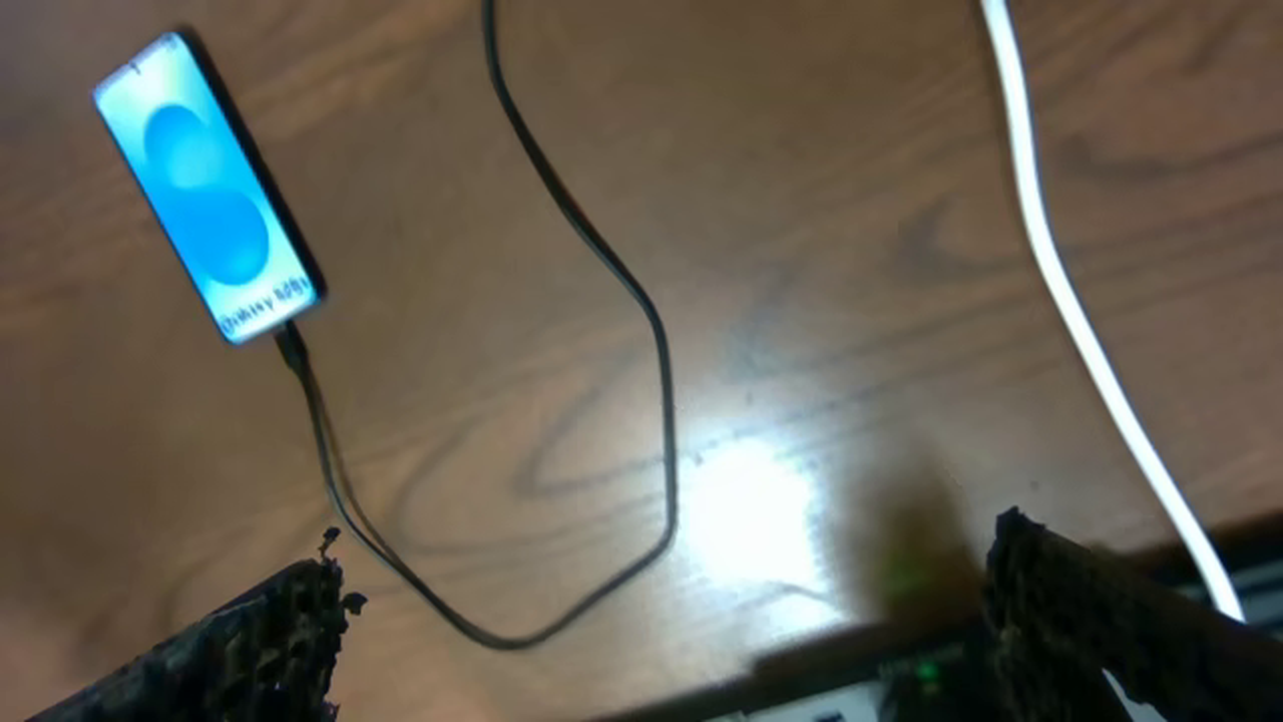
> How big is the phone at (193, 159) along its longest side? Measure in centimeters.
~15.5 centimeters
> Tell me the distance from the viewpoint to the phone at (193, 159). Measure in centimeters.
~35.0 centimeters
